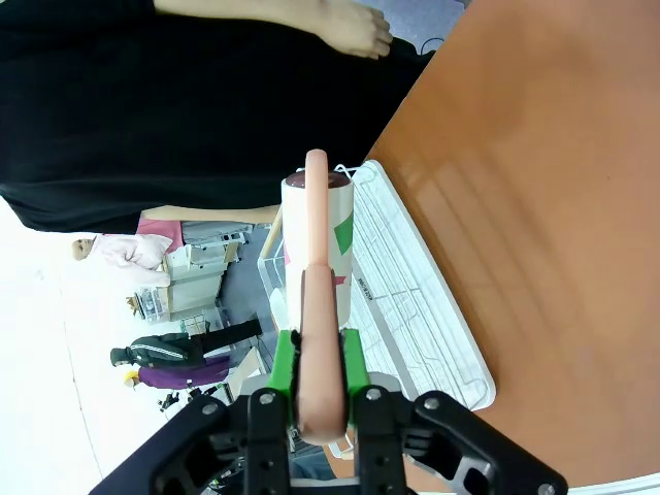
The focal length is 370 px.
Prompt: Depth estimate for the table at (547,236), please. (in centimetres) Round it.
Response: It's 37 centimetres away.

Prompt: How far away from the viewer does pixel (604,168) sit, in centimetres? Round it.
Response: Looks like 29 centimetres.

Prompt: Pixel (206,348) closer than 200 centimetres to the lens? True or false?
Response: False

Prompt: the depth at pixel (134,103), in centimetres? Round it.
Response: Roughly 41 centimetres.

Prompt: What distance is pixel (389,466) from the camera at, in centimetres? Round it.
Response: Its depth is about 8 centimetres.

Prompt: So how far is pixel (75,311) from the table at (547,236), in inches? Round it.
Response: I get 236 inches.

